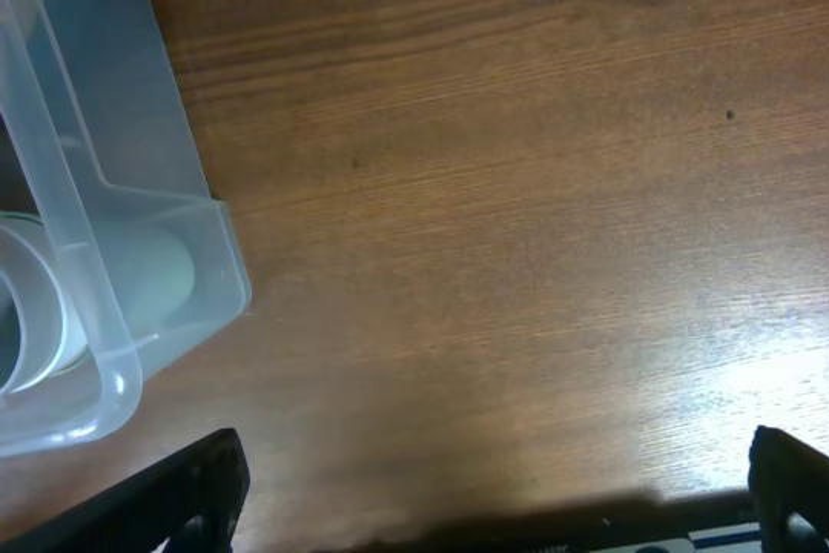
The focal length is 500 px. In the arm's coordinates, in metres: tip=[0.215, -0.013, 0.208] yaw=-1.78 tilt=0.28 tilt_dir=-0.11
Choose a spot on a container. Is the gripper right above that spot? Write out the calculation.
Container: at (138, 228)
Spot straight below the gripper: (499, 279)
Gap right in the picture ~ -0.203 m
Gap up in the picture ~ 0.033 m
Picture right, in the arm's axes = (cos(yaw), sin(yaw)) = (cos(-1.78), sin(-1.78)) = (-0.208, -0.978)
Picture up, in the arm's axes = (-sin(yaw), cos(yaw)) = (0.978, -0.208)
Move = gap right * picture right + gap up * picture up = -0.203 * (-0.208, -0.978) + 0.033 * (0.978, -0.208) = (0.074, 0.192) m
New position = tip + move = (0.215, -0.013) + (0.074, 0.192) = (0.289, 0.179) m
Length of the move = sqrt(0.074**2 + 0.192**2) = 0.206 m
Lined up (within 0.02 m)? 0.206 >= 0.02, so no
